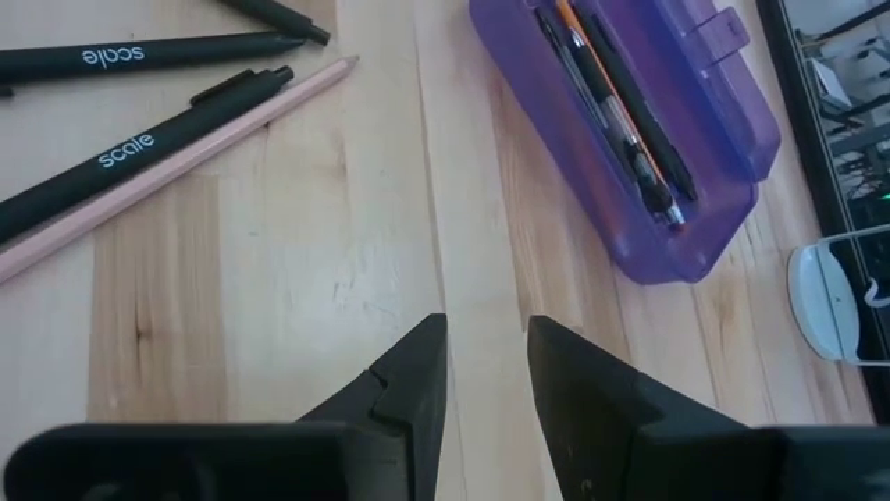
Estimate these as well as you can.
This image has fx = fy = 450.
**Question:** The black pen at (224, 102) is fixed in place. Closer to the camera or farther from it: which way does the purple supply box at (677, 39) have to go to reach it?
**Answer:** closer

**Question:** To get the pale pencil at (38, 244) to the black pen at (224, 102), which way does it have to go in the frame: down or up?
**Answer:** up

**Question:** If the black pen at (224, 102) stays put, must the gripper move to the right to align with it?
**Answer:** no

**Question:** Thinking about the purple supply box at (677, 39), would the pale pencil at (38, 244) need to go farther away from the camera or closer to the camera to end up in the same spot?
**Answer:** farther

